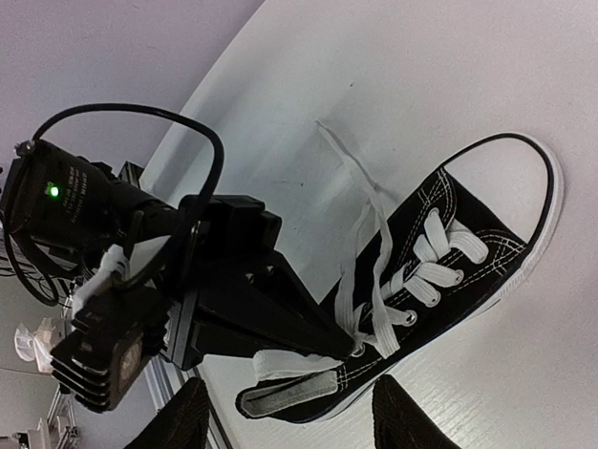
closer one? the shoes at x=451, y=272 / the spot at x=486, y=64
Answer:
the shoes at x=451, y=272
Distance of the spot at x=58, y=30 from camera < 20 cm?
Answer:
nope
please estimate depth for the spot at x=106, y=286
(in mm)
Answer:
112 mm
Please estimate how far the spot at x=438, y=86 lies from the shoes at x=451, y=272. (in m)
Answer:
0.167 m
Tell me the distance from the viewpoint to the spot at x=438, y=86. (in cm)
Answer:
23.8 cm
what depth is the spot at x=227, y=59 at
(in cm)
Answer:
50.1 cm
